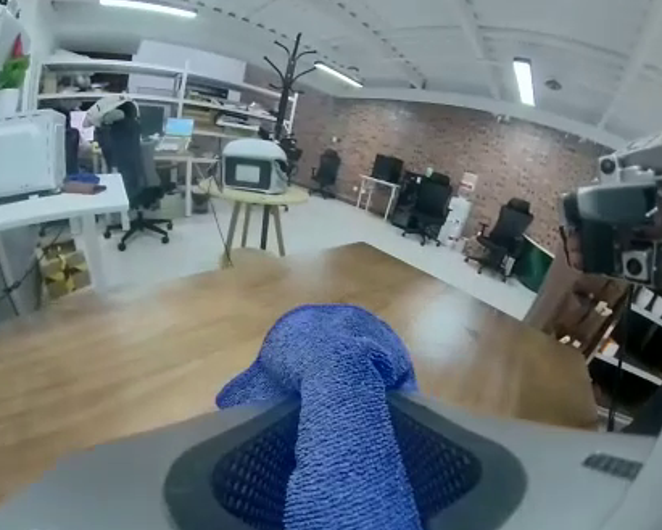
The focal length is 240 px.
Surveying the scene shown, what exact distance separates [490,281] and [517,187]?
183.6 cm

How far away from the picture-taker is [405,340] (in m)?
0.320

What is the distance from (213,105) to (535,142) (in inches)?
202.62

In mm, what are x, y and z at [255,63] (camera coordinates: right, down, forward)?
(-1464, -3824, 3802)

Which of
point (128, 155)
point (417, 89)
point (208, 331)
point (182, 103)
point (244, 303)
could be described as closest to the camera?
point (208, 331)

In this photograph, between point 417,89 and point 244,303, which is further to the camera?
point 417,89

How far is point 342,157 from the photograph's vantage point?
540.9cm

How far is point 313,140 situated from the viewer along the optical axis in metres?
5.705

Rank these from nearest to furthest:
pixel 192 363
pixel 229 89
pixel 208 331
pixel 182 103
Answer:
1. pixel 192 363
2. pixel 208 331
3. pixel 182 103
4. pixel 229 89

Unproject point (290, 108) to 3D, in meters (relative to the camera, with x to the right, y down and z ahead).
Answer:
(-0.790, -2.999, 4.220)

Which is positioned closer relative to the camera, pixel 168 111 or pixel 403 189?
pixel 168 111

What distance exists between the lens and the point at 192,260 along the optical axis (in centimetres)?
184.4

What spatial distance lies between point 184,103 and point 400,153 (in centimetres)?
387.1

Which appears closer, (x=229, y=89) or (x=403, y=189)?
(x=229, y=89)

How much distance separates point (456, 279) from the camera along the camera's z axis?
2.768 m

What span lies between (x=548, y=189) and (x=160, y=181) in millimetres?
5183

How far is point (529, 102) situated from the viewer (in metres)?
2.461

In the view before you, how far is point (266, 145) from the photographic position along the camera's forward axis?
110.9 centimetres

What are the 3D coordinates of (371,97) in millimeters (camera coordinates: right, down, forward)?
(828, -3612, 4621)

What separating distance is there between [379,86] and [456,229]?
349.7 centimetres

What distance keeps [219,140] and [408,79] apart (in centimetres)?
351.3

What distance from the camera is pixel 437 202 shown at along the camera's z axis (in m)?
3.924

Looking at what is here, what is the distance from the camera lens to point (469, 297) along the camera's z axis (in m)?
0.480
